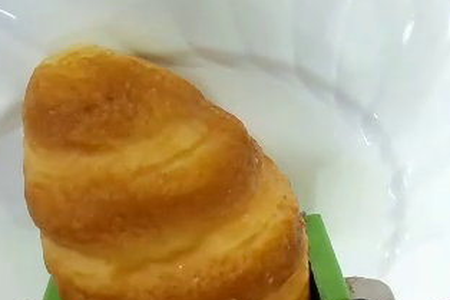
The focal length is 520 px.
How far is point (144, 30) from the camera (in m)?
0.111
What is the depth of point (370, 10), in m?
0.110
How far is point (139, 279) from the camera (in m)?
0.096
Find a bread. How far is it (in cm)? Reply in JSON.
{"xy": [165, 253], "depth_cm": 9.6}
